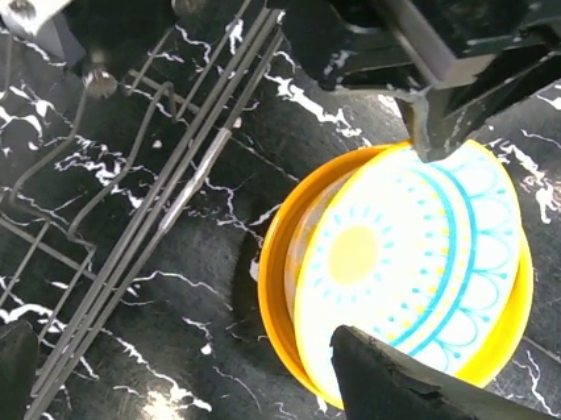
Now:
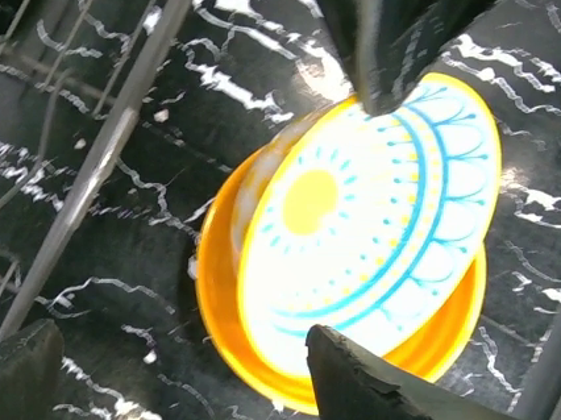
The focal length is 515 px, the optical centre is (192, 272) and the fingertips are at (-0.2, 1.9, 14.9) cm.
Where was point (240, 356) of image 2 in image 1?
[291, 356]
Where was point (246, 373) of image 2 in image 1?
[296, 372]
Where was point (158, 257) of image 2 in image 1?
[222, 256]
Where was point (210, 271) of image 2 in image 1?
[270, 275]
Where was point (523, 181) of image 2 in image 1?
out of view
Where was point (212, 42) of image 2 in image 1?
[289, 57]
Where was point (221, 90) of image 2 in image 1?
[295, 102]
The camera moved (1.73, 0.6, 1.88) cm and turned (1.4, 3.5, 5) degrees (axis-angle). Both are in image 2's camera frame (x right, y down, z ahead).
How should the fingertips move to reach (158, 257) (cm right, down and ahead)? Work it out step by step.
In image 1: (222, 256)
Lens distortion: small
Corrected for the turn = (222, 256) rotated by (-1.4, -3.5, -5) degrees = (190, 267)
Disparity in x = 190 - 158 = 32 px
Pixels from centre = 190 - 192 = -2 px
Depth = (focal length * move right - pixels from centre * move ahead) / disparity = (515 * 1.73 - (-2) * 1.88) / 32 = (890.95 - (-3.76)) / 32 = 894.71 / 32 = 28.0 cm
Right of the camera = (x - centre x) * depth / focal length = (158 - 192) * 28.0 / 515 = -1.8 cm
Down from the camera = (y - centre y) * depth / focal length = (257 - 272) * 28.0 / 515 = -0.8 cm
Offset = (right, down, depth) - fingertips = (-1.8, -0.8, 28.0) - (-0.2, 1.9, 14.9) = (-1.6, -2.7, 13.1) cm
Is that point where the fingertips would close? no
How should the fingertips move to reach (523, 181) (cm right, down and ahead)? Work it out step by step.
In image 1: out of view, so can't triangulate
Estimated depth ~ 29.8 cm
Right of the camera ~ 19.4 cm
Down from the camera ~ -5.3 cm
Offset = (right, down, depth) - fingertips = (19.4, -5.3, 29.8) - (-0.2, 1.9, 14.9) = (19.6, -7.2, 14.9) cm
Is that point where the fingertips would close? no
